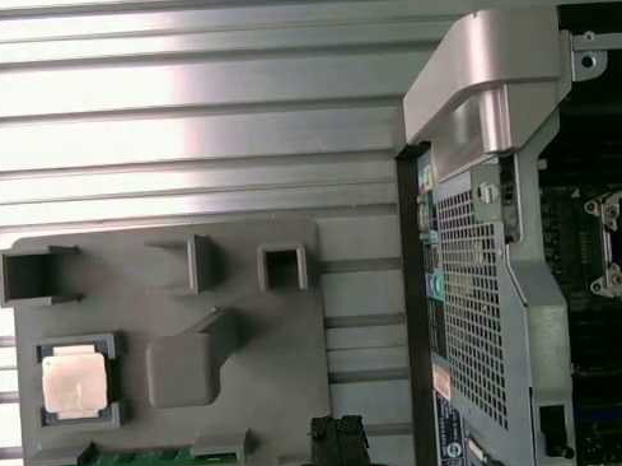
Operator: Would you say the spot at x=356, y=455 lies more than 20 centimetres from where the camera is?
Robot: no
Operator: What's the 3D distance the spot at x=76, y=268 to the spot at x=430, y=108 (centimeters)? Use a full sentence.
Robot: Measured point to point, the spot at x=76, y=268 and the spot at x=430, y=108 are 26.3 centimetres apart.
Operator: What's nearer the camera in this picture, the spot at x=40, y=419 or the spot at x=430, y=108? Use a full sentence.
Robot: Weighing the spot at x=40, y=419 against the spot at x=430, y=108 for camera distance, the nearer is the spot at x=430, y=108.
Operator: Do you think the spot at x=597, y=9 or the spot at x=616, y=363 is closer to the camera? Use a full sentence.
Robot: Of the two, the spot at x=597, y=9 and the spot at x=616, y=363, the one nearest the camera is the spot at x=597, y=9.
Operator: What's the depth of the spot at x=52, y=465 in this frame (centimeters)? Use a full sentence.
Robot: The camera is separated from the spot at x=52, y=465 by 32.4 centimetres.
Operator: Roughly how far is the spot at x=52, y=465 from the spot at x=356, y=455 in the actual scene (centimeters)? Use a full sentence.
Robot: As the crow flies, the spot at x=52, y=465 to the spot at x=356, y=455 is 28.0 centimetres.
